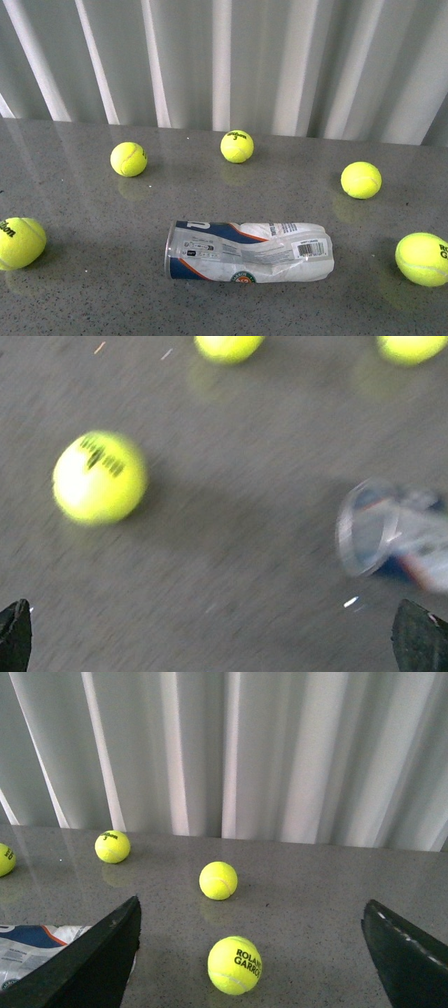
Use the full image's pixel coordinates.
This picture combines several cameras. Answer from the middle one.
Question: How far ahead, along the approach direction, is the can at (435, 542) from the gripper fingers (cm)?
Answer: 20.0 centimeters

Question: Where does the can at (435, 542) sit laterally compared with the fingertips (cm)?
Answer: right: 19.1 centimeters

